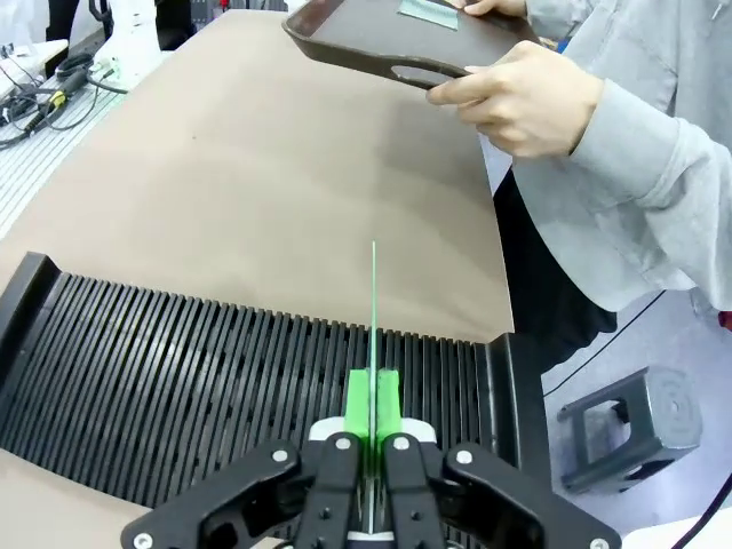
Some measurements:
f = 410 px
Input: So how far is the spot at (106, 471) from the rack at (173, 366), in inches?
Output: 4.0
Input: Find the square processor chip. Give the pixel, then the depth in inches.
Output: Not in this picture.
